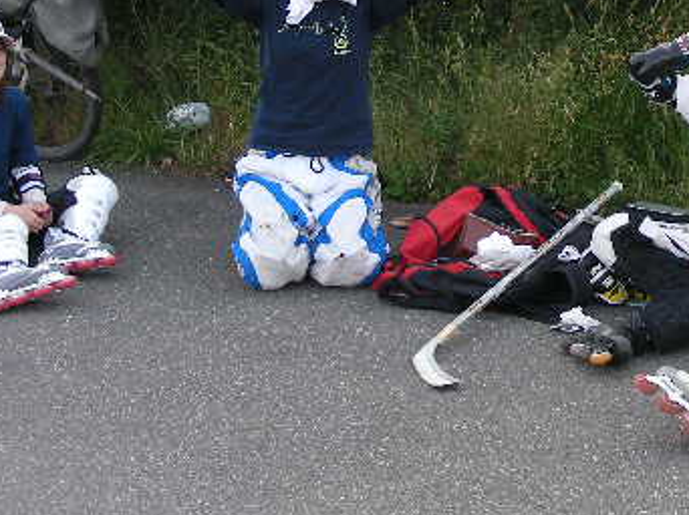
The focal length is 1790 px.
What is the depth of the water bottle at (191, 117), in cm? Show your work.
Edges: (165, 115), (211, 115)
Real span ~ 18.4 cm
Span in pixels = 211 - 165 = 46 px
Depth = focal length * real span / span in pixels = 1790 * 18.4 / 46 = 716.0 cm
